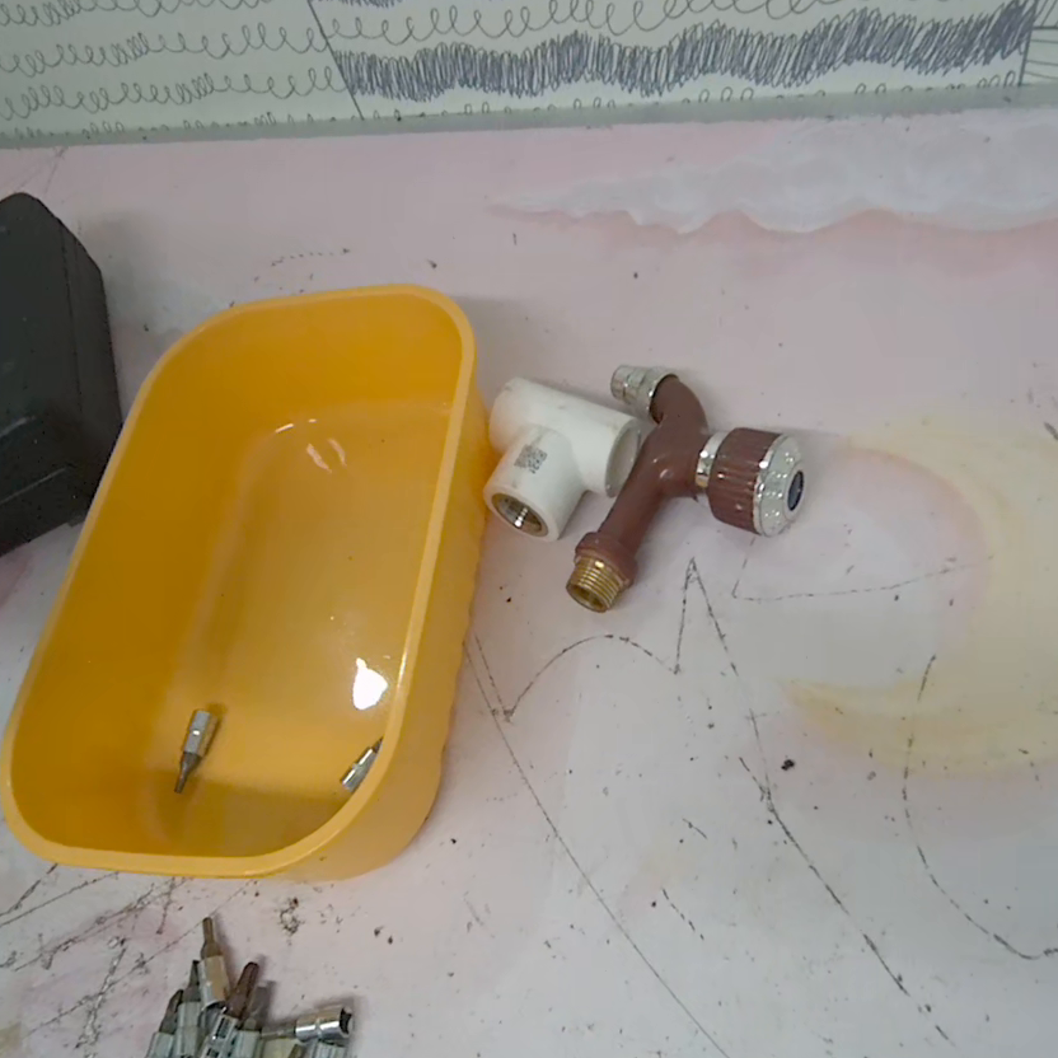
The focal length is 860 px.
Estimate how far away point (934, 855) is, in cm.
29.5
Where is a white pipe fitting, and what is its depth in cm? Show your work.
Pixel: (565, 441)
Opposite edges: (495, 446), (619, 487)
Apparent span = √((619 − 495)² + (487 − 446)²) = 131 px
Physical span ≈ 5.6 cm
Distance from the camera = focal length × physical span ÷ apparent span = 860 × 5.6 ÷ 131 = 36.8 cm
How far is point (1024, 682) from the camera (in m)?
0.31
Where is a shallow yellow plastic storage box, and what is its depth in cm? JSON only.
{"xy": [268, 590], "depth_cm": 40.6}
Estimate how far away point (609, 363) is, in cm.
42.1
